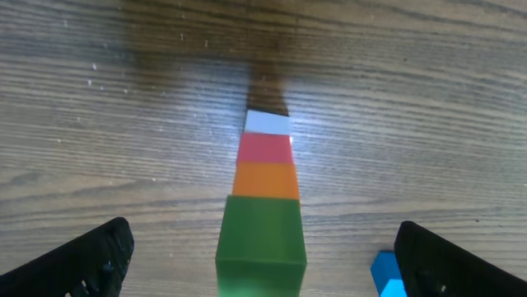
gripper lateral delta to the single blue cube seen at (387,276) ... 0.097 m right
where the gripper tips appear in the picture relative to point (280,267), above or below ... above
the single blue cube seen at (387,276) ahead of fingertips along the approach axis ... 0.067 m
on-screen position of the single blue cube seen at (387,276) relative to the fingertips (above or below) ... below
